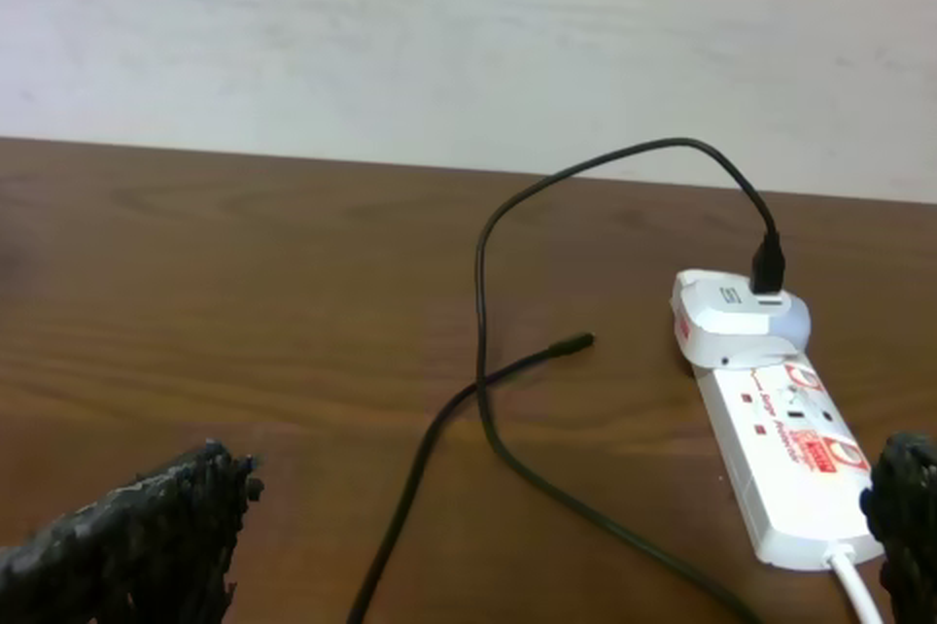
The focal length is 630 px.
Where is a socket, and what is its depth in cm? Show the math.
Location: (780, 440)
Edge pixels: (729, 480), (853, 440)
Size in pixels = sqrt((853 - 729)^2 + (480 - 440)^2) = 130 px
Actual size ≈ 6.2 cm
Distance from the camera = focal length * actual size / size in pixels = 630 * 6.2 / 130 = 30.0 cm
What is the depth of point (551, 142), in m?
0.605
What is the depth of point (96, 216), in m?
0.499
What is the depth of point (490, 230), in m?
0.513
